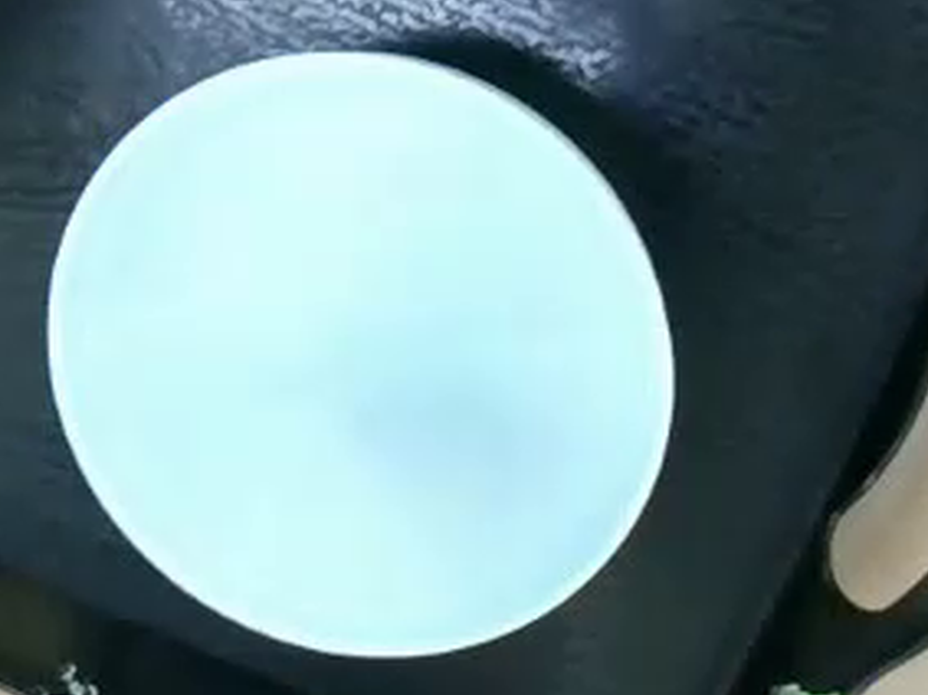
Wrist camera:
Query: How wide is the bowl at (x=359, y=352) from the gripper's point of view? Tell me briefly.
Result: Around 113 mm across.
Query: For this image, determine the depth of the bowl at (x=359, y=352). Tell me briefly.
Result: Roughly 205 mm.
